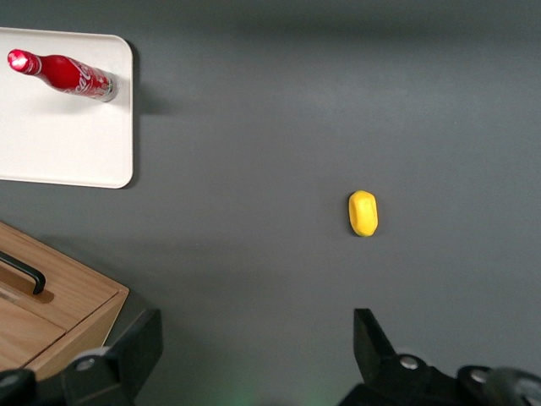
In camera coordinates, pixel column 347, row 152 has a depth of 589 millimeters.
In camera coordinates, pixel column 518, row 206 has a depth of 596 millimeters.
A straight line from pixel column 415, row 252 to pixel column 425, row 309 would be 119 millimeters long.
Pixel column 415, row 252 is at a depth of 617 millimeters.
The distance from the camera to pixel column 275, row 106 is 579 millimeters.
